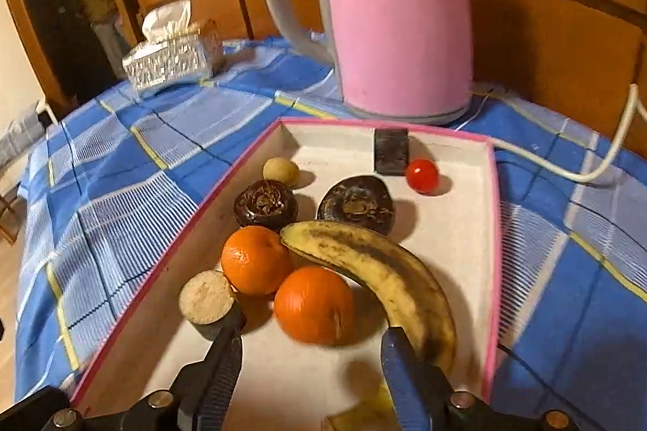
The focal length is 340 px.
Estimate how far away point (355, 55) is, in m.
0.27
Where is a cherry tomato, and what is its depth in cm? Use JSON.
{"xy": [423, 175], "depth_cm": 22.5}
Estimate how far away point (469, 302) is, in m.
0.17
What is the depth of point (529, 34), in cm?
28.4
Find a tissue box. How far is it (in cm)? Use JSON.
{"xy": [169, 56], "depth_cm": 48.6}
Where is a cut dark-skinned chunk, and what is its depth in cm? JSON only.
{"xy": [207, 300], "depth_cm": 17.5}
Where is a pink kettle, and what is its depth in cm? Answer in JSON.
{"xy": [395, 14], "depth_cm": 22.5}
